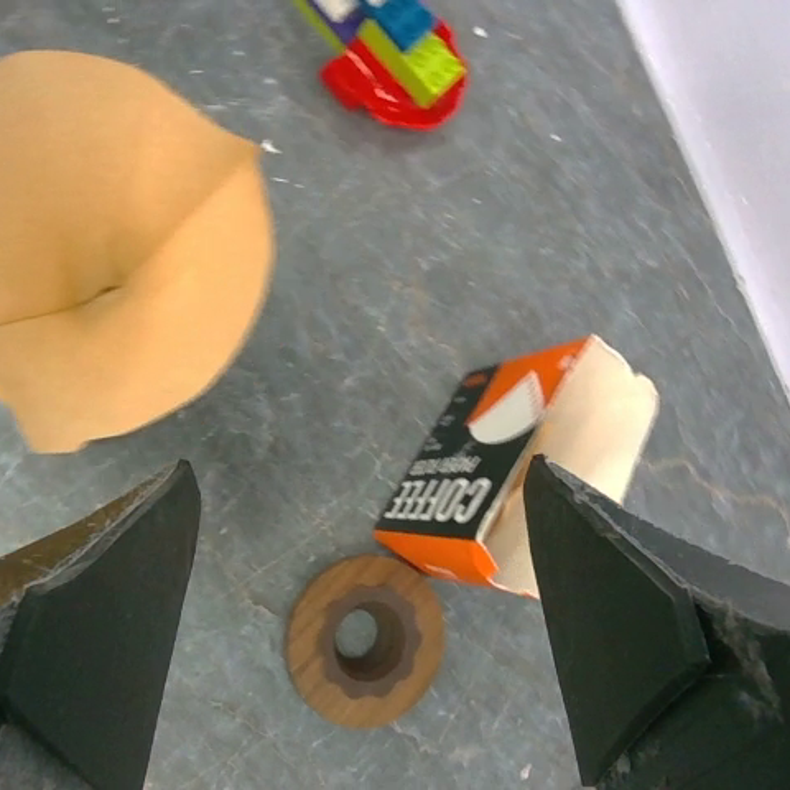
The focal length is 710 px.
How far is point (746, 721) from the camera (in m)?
0.07
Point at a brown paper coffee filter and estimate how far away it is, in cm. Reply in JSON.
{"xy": [92, 234], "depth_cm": 25.6}
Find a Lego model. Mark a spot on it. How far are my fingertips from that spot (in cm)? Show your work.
Where the fingertips would meet: at (360, 477), depth ≈ 15.0 cm
Lego model: at (394, 74), depth ≈ 46.7 cm
Ahead = object depth − fingertip depth = 46.7 − 15.0 = 31.7 cm
Right of the fingertips ≈ 1.8 cm
Down from the fingertips ≈ -22.9 cm
Straight-line distance = √(ahead² + right² + down²) = √(31.7² + 1.8² + (-22.9)²) = 39.1 cm
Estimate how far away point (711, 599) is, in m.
0.08
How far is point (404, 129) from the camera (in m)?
0.50
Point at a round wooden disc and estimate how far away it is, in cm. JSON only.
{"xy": [359, 690], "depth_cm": 41.5}
